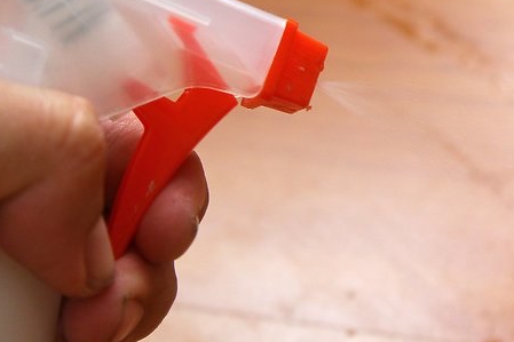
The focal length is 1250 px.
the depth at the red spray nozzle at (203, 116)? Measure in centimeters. 31.3 centimeters or so.
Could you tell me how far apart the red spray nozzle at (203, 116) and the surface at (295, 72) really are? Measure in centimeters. About 3.0 centimeters.
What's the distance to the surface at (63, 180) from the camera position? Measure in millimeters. Approximately 277 millimeters.
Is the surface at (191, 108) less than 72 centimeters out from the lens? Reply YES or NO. YES
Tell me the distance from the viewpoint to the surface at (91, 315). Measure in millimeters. Maybe 320 millimeters.
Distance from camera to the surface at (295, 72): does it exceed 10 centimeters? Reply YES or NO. YES
